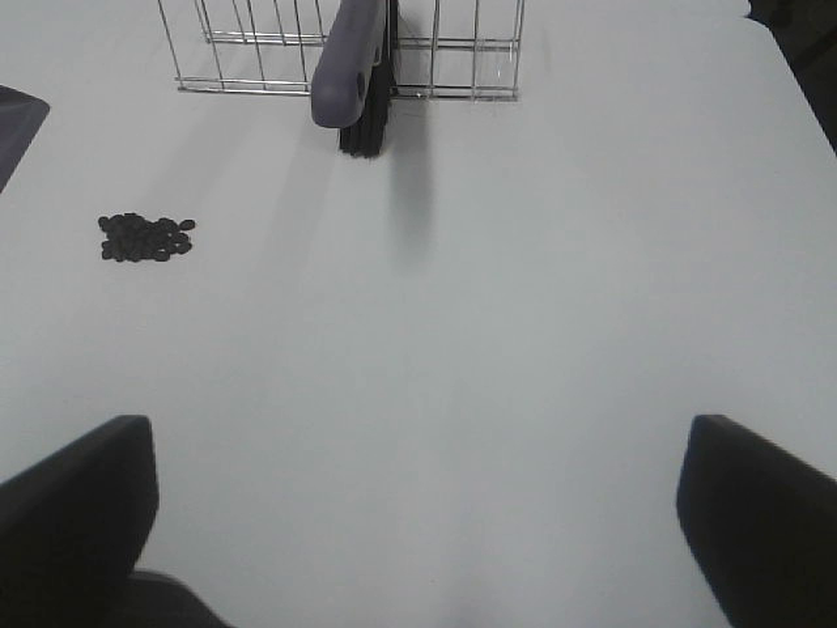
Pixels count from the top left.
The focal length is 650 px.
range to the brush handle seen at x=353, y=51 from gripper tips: 30 cm.
